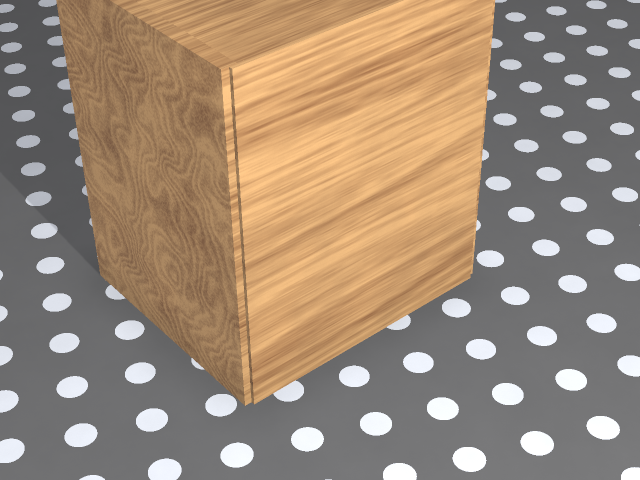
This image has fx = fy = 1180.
which is deeper point (285, 374) or point (505, 117)
Reply in plain English.
Answer:
Of the pair point (285, 374) and point (505, 117), the one farther out is point (505, 117).
Is it more than 80 cm from the camera to point (97, 230)? Answer yes or no.
Answer:
yes
Point (143, 298) — depth in cm? Reply in plain English.
Answer:
The camera is separated from point (143, 298) by 100.4 cm.
